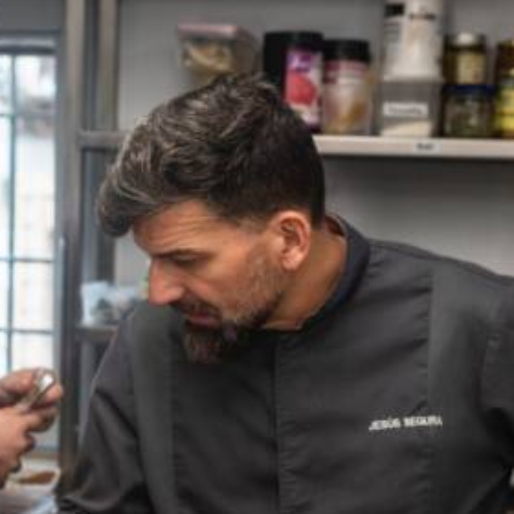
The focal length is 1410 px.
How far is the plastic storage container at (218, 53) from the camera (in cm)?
280.3
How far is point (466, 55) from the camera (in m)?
2.738
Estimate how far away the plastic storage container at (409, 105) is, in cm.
269.9
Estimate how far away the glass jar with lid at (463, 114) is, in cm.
271.1
